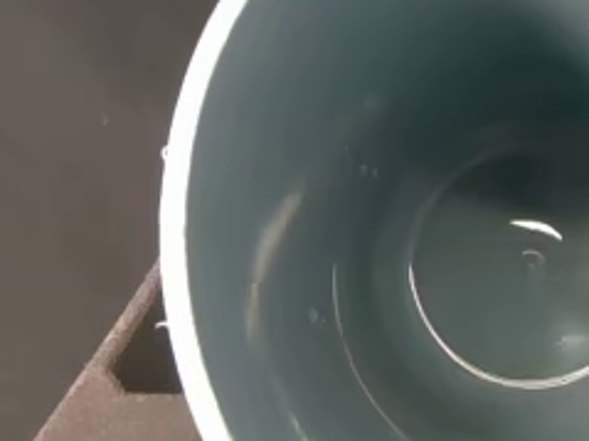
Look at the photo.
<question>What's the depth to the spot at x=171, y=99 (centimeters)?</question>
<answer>28.9 cm</answer>
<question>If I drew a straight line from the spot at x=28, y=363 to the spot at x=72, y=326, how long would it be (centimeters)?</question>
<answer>1.8 cm</answer>
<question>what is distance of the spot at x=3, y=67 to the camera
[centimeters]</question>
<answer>30.6 cm</answer>
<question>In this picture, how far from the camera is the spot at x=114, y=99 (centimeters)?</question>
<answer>29.4 cm</answer>
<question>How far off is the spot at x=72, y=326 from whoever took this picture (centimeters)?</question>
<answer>28.5 cm</answer>
